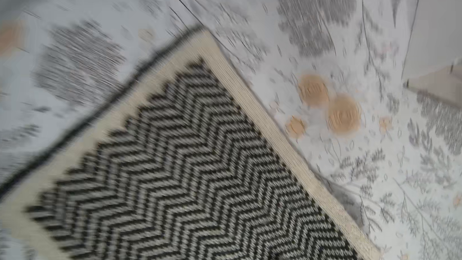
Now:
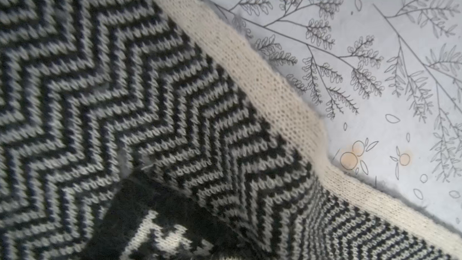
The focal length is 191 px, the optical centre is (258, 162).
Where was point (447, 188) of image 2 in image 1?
out of view
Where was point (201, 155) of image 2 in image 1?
[304, 255]
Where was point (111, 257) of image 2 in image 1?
out of view
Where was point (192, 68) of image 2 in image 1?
[305, 207]
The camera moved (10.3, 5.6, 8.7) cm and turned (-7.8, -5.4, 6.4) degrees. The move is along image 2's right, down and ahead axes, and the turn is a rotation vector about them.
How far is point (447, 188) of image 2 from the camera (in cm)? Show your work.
Same point in image 1: out of view, so can't triangulate
Depth by eye ≈ 14.1 cm
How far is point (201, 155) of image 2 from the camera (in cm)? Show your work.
Same point in image 1: (304, 255)
Lens distortion: small, but non-square pixels can throw off triangulation
Depth by eye ≈ 11.0 cm
